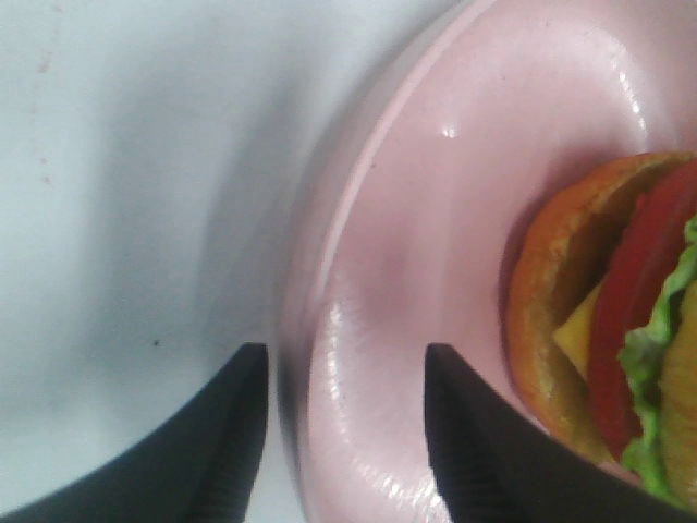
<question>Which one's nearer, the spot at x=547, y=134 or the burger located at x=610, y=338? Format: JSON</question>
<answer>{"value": "burger located at x=610, y=338"}</answer>
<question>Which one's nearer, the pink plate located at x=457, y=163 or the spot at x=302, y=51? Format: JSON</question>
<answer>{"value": "spot at x=302, y=51"}</answer>
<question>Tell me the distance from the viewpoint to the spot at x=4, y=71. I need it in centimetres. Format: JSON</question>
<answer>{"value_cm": 10.1}</answer>
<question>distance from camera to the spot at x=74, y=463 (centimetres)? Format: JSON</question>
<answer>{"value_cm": 12.2}</answer>
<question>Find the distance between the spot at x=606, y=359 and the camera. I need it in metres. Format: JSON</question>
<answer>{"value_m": 0.147}</answer>
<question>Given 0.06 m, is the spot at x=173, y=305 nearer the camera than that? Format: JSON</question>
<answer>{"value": false}</answer>
